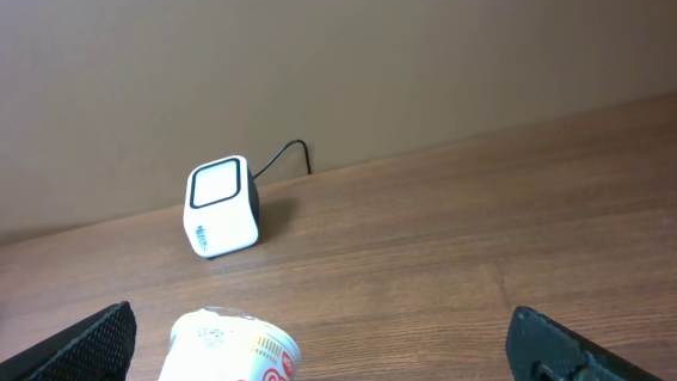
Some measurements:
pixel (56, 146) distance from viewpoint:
0.644 metres
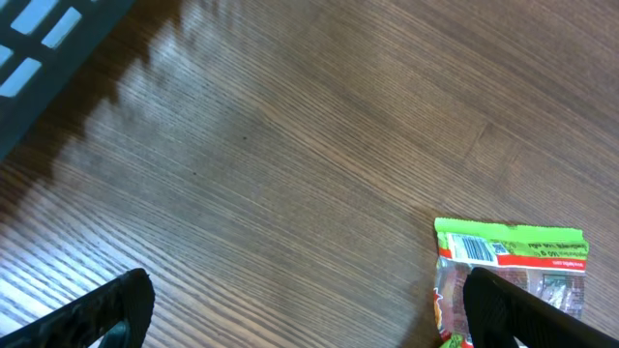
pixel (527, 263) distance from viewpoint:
0.263 metres
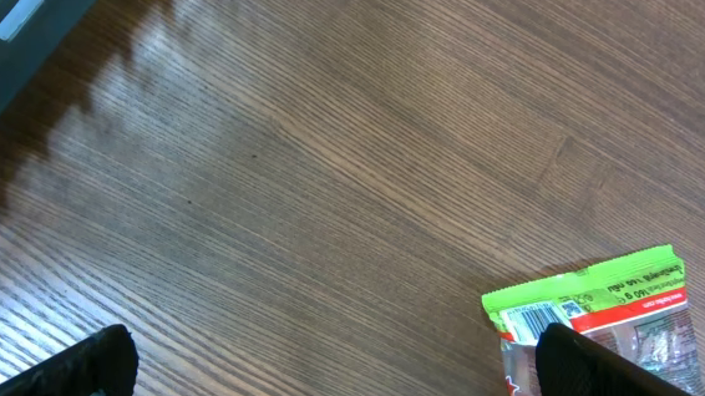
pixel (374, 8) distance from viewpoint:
0.252 metres
